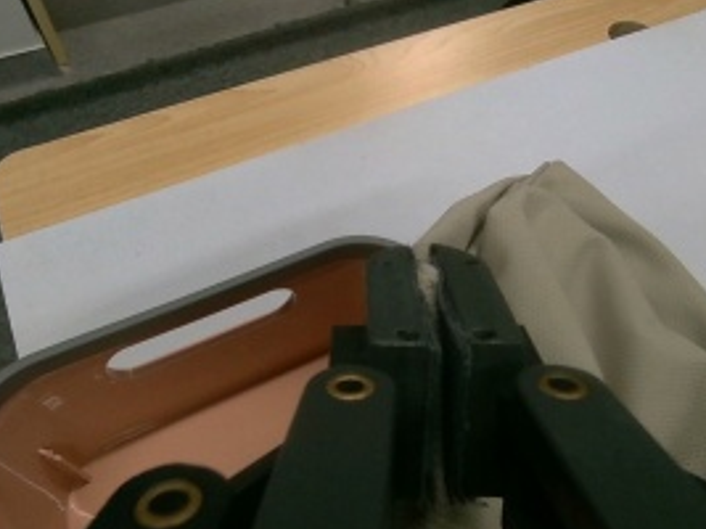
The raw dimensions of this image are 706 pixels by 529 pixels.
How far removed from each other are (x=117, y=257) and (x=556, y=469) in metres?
0.327

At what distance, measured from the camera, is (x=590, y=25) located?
1.743 ft

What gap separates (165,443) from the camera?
0.282 meters

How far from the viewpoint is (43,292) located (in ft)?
1.077

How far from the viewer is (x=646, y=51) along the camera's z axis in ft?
1.576

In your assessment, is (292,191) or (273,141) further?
(273,141)

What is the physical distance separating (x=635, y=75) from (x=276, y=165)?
0.999 feet

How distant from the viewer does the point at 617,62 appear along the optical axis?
0.469 metres

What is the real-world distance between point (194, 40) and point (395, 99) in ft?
3.617

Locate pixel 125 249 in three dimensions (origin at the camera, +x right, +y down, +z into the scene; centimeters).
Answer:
(-13.7, -0.9, 34.7)

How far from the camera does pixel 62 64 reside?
130.1cm

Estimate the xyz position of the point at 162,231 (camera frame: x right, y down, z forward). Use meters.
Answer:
(-0.117, -0.020, 0.356)

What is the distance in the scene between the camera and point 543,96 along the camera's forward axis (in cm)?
44.2

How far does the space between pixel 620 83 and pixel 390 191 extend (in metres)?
0.226

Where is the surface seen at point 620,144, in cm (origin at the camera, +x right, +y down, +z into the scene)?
(19.6, -8.8, 41.8)

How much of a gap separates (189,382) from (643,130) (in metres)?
0.369

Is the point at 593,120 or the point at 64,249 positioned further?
the point at 593,120

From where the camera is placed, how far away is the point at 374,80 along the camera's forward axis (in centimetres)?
47.3

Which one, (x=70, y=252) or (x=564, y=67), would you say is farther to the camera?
(x=564, y=67)

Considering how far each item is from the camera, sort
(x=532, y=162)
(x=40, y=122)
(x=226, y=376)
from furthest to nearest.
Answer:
(x=40, y=122), (x=532, y=162), (x=226, y=376)

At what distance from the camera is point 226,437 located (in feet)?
0.938

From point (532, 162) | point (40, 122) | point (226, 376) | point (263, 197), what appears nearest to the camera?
point (226, 376)

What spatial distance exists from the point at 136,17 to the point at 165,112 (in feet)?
3.868
